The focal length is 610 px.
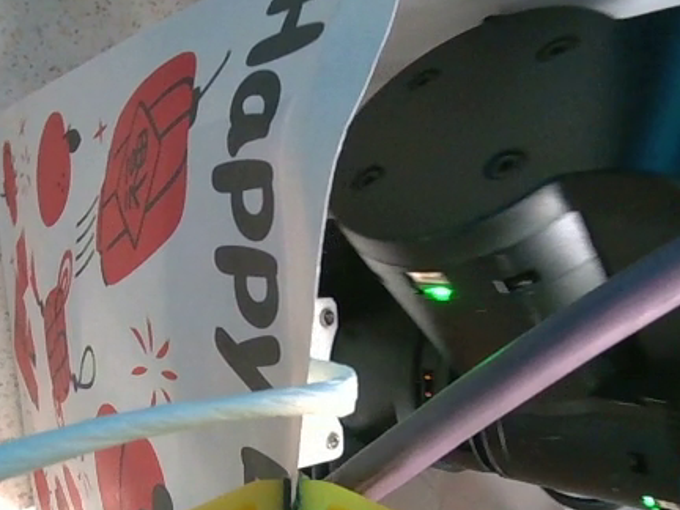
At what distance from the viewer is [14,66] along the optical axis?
11.83 inches

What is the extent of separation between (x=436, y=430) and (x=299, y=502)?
0.077ft

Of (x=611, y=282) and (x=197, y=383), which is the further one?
(x=197, y=383)

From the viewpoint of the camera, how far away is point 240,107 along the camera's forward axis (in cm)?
11.0

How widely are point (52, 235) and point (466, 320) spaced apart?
0.503 feet

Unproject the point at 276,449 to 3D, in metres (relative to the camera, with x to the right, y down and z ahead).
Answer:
(-0.011, 0.033, 0.102)

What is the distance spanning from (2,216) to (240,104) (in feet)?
0.701

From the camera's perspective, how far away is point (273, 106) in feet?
0.339

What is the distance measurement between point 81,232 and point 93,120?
0.034m

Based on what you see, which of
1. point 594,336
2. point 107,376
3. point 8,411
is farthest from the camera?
point 8,411

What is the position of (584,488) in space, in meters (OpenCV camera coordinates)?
(0.058, 0.056, 0.147)

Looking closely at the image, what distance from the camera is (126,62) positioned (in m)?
0.157

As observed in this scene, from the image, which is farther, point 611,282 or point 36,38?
point 36,38

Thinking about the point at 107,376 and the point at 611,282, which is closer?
the point at 611,282

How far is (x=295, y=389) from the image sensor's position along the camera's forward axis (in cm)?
9.2

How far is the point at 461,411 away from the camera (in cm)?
8.8

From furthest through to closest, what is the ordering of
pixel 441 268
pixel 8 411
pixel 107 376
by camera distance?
pixel 8 411 → pixel 107 376 → pixel 441 268

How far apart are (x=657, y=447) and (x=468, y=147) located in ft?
0.252

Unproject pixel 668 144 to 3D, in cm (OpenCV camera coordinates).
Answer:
(4.4, -1.5, 8.7)

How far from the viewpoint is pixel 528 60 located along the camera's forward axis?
111mm

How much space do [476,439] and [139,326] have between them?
3.61 inches

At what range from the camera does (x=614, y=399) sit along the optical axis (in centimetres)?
12.3

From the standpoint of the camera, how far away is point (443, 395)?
0.297ft
